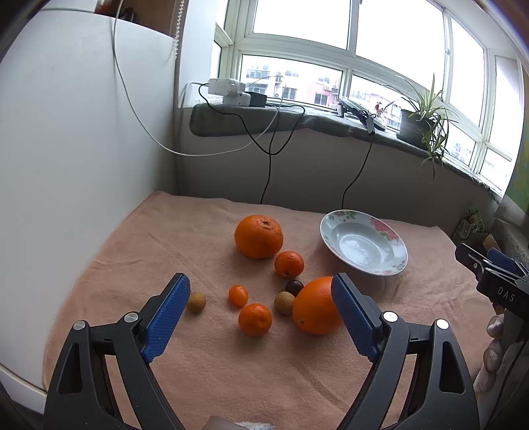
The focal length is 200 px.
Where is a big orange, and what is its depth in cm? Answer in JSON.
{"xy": [259, 236], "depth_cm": 28.5}
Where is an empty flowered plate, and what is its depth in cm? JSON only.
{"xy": [393, 261], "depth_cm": 29.8}
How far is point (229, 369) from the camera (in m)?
0.17
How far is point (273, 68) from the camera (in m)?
0.98
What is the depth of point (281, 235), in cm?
30.5
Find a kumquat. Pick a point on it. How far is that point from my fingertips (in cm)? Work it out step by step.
Where the fingertips would meet: at (260, 272), depth ≈ 13.1 cm
Kumquat: at (238, 295), depth ≈ 23.5 cm
Forward = object depth − fingertip depth = 23.5 − 13.1 = 10.4 cm
Right of the fingertips ≈ -2.7 cm
Down from the fingertips ≈ 5.7 cm
Straight-line distance = √(forward² + right² + down²) = √(10.4² + (-2.7)² + 5.7²) = 12.2 cm
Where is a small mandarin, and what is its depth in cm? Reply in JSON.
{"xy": [254, 319], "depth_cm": 19.2}
